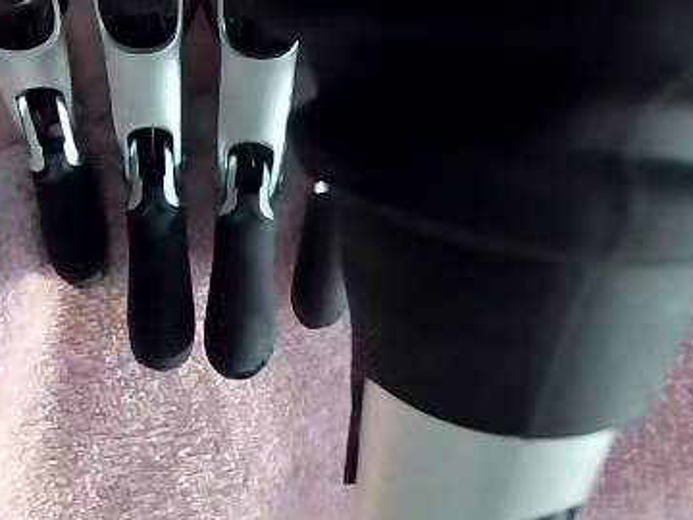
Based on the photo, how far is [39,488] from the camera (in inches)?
5.45

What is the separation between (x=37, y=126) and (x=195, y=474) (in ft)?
0.313

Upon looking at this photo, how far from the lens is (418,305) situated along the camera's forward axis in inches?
2.43

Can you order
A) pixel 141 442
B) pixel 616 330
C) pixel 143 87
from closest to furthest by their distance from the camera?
pixel 616 330 → pixel 143 87 → pixel 141 442

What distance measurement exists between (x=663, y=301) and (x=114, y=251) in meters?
0.113

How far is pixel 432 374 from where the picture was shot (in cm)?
6.5

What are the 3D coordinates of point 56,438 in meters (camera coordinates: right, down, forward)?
(-0.072, 0.045, 0.138)

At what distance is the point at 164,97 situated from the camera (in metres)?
0.114

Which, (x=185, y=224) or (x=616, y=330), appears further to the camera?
(x=185, y=224)

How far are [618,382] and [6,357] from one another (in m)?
0.126

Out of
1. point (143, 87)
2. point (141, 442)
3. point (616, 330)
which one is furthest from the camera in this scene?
point (141, 442)

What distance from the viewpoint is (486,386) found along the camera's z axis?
63 mm

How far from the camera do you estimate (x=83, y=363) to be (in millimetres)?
138

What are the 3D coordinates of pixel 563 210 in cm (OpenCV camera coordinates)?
(1.9, -0.4, 5.4)

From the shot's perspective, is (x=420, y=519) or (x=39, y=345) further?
(x=39, y=345)

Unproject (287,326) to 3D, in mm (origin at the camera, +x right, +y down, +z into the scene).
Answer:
(-15, 17, 149)

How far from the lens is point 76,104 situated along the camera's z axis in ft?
0.386

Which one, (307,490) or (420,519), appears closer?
(420,519)

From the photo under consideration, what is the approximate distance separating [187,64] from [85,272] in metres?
0.052

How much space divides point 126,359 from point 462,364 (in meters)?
0.103

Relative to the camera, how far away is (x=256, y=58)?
108 millimetres

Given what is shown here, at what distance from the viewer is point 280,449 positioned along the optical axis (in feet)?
0.506
